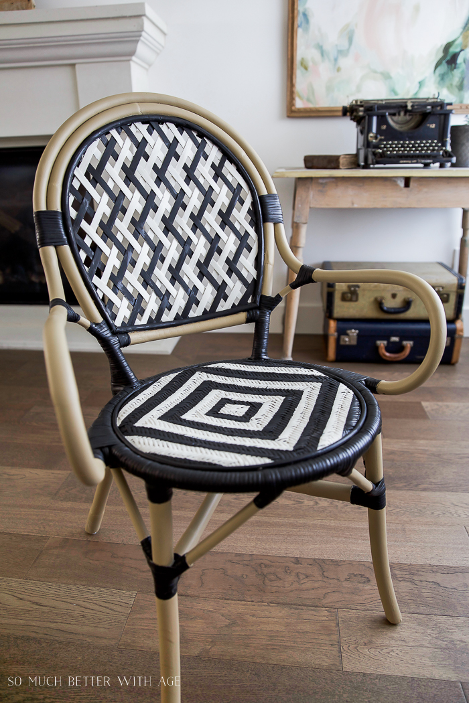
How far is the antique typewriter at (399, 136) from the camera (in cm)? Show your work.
Edges: (342, 113), (451, 110)
Actual span ~ 37.0 cm
Span in pixels = sqrt((451 - 342)**2 + (113 - 110)**2) = 109 px
Focal length ~ 500 px
Distance from the camera = focal length * actual span / span in pixels = 500 * 37.0 / 109 = 169.7 cm
